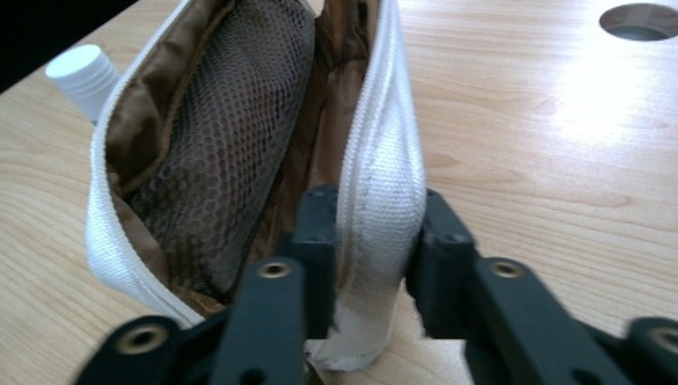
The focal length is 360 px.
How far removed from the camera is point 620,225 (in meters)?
0.162

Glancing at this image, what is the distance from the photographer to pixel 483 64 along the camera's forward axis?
251 millimetres

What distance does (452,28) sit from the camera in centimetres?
28.6

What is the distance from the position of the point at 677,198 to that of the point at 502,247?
84mm

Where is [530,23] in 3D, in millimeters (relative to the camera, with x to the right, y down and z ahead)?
(147, -130, 269)

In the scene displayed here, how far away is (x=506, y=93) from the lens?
0.750 feet

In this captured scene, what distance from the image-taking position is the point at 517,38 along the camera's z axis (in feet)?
0.857

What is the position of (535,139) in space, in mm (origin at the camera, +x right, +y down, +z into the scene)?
(112, -30, 202)

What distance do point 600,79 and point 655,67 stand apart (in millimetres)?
32

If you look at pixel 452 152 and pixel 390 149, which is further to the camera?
pixel 452 152

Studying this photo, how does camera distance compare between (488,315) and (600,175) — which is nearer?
(488,315)

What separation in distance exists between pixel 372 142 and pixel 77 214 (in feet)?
0.810

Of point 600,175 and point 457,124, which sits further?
point 457,124

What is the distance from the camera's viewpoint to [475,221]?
0.585 feet

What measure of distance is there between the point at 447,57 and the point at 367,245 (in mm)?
228

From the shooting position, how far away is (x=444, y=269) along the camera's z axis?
0.242 ft

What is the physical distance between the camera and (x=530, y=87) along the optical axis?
228 mm
